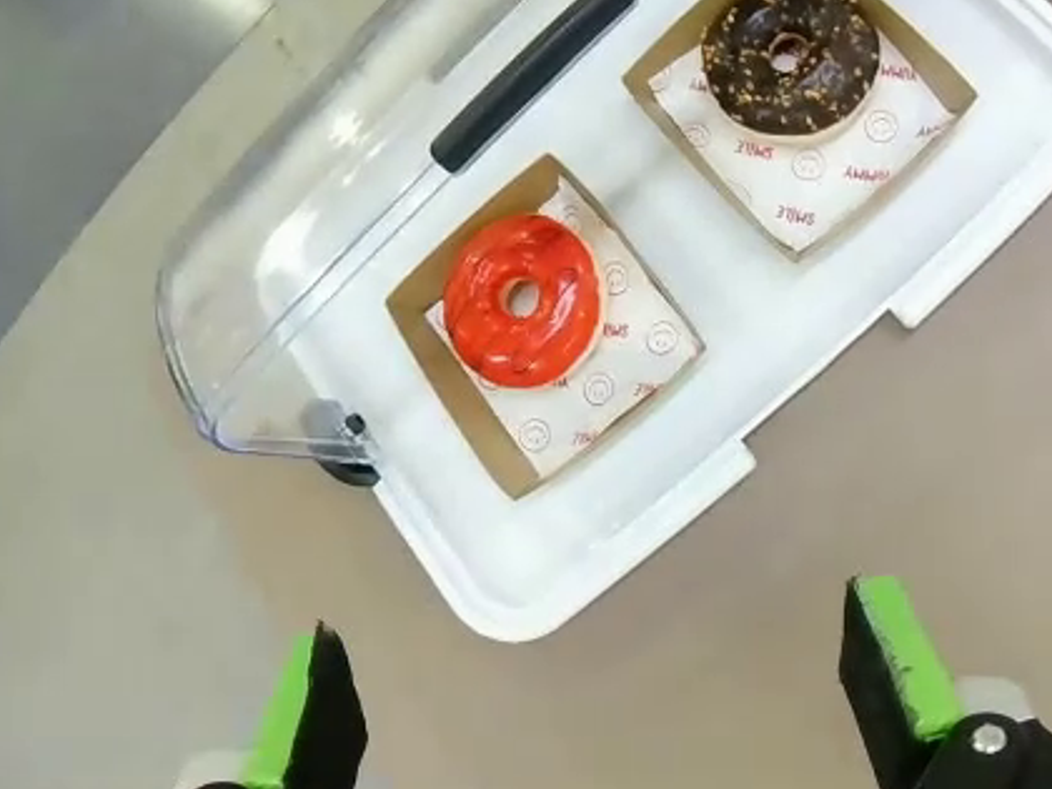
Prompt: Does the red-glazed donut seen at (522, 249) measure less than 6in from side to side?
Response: yes

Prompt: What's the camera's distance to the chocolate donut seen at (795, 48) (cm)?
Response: 44.4

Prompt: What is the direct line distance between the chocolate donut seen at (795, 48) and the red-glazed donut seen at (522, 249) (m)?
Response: 0.182

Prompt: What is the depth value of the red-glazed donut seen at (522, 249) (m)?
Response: 0.484

